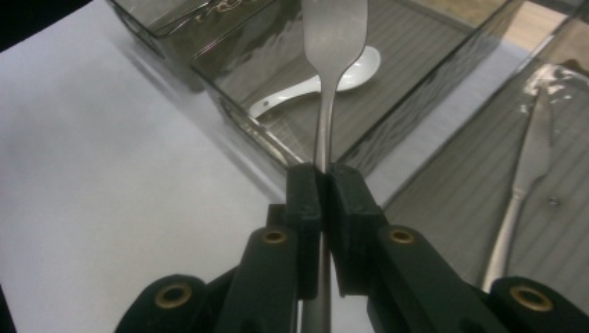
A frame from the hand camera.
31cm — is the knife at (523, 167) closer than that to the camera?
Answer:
Yes.
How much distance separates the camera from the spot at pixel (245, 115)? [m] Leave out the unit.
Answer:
0.212
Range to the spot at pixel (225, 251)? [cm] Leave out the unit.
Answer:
24.5
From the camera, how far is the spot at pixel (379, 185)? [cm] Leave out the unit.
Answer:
25.4
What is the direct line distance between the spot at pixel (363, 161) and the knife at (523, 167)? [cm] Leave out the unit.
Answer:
13.6
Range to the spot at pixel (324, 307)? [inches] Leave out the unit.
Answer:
3.5
